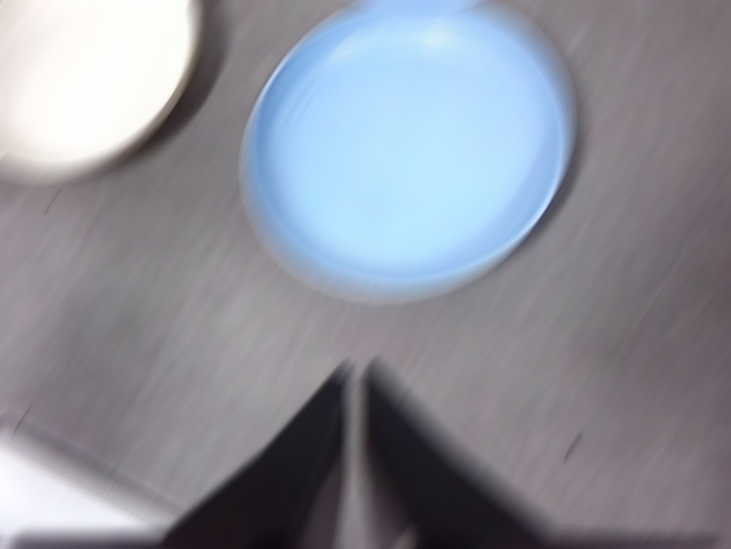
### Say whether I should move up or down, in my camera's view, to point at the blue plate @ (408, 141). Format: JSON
{"value": "up"}

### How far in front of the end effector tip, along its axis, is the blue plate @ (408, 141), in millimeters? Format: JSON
{"value_mm": 259}

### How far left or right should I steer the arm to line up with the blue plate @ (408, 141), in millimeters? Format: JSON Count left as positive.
{"left_mm": -37}

